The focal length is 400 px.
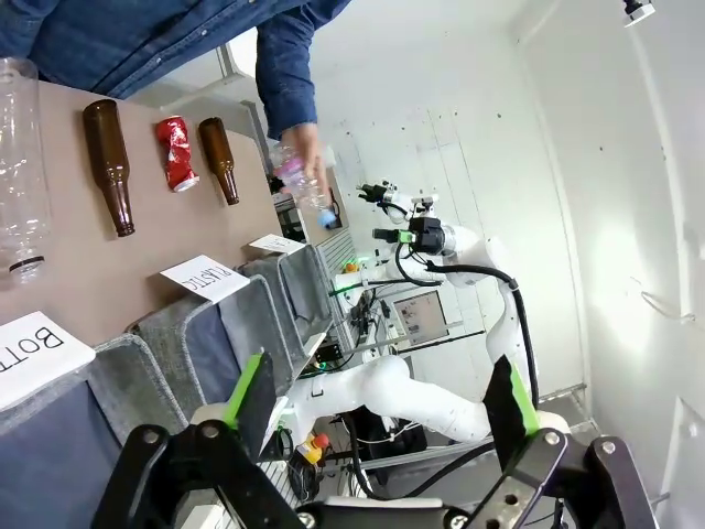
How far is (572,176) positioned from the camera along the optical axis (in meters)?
2.883

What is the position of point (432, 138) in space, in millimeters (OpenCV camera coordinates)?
(675, -1114, 3204)

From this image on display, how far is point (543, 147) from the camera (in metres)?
3.105

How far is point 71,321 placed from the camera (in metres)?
0.381

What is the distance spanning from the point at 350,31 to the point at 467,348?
2897 mm

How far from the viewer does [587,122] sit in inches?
93.10

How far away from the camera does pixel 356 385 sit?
3.271 feet

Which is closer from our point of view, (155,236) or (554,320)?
(155,236)

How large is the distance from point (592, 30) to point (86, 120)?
267.5cm

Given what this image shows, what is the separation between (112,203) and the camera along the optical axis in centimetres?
46.3

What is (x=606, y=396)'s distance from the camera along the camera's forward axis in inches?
122.43

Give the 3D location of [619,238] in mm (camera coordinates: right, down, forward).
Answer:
(1917, -228, 2417)

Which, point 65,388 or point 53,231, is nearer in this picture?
point 65,388

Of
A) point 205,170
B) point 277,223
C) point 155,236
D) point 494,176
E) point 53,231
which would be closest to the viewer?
point 53,231

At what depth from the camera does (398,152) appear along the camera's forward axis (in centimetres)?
326.6

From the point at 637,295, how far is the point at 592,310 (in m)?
0.834

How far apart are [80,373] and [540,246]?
11.737ft

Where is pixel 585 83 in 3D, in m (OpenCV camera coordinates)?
(1.595, -1.281, 2.198)

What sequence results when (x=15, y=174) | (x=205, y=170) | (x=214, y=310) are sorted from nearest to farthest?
1. (x=15, y=174)
2. (x=214, y=310)
3. (x=205, y=170)

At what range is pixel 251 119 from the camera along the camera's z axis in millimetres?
3246

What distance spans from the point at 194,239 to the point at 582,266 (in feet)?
11.147

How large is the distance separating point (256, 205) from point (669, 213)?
2216 mm
